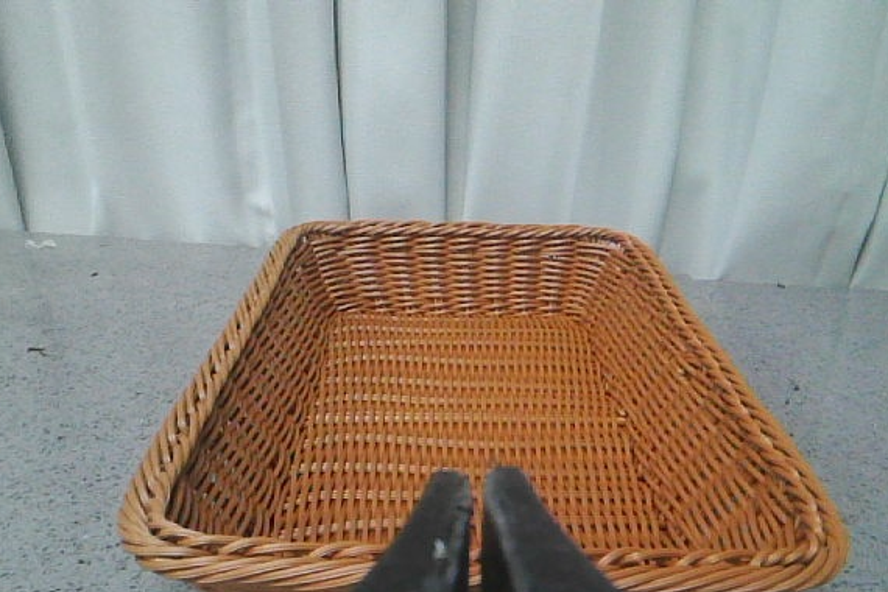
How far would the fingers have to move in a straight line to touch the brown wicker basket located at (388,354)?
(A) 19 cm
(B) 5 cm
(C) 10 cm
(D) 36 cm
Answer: (D) 36 cm
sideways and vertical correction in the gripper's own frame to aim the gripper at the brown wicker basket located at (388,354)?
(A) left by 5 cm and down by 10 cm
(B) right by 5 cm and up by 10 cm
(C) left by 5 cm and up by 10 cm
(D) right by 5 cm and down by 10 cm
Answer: (A) left by 5 cm and down by 10 cm
